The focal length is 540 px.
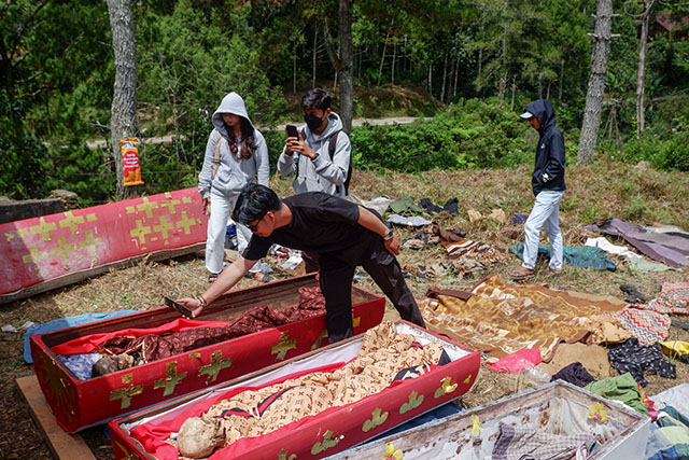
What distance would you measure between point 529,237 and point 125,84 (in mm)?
6486

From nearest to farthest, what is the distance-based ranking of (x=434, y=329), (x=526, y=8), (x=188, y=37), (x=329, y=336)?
(x=329, y=336) < (x=434, y=329) < (x=188, y=37) < (x=526, y=8)

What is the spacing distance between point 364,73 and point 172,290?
2929 centimetres

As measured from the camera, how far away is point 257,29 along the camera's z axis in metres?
26.5

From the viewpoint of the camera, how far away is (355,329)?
15.3 feet

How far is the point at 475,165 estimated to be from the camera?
50.4 ft

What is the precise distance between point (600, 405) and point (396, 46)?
3509 cm

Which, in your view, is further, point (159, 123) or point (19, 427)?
point (159, 123)

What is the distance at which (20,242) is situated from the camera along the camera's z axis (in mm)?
5566

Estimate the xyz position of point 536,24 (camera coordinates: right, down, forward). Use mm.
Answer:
(10703, -11453, 29969)

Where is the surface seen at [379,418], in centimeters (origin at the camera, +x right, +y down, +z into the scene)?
(21, 113, 323)

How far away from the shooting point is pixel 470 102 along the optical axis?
2348 cm

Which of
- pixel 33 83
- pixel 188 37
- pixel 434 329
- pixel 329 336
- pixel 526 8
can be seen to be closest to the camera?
pixel 329 336

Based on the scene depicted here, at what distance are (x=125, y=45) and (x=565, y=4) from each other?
32659 mm

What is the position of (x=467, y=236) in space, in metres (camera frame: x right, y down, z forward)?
(1.88, 0.10, 8.23)

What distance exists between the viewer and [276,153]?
45.2 ft

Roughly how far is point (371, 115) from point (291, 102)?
4.51 m

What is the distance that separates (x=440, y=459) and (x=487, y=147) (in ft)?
45.5

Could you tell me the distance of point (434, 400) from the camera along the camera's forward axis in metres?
3.61

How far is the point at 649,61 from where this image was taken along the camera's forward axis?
119ft

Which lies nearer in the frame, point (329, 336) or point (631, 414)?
point (631, 414)

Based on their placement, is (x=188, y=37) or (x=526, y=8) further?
(x=526, y=8)

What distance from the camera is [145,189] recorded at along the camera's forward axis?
1157 cm
